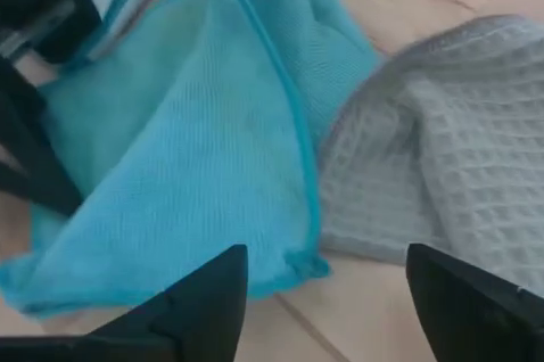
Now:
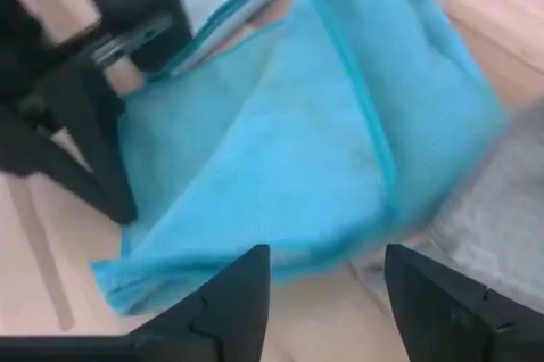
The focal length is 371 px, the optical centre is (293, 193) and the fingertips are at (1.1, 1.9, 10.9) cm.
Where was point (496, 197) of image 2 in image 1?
[353, 170]
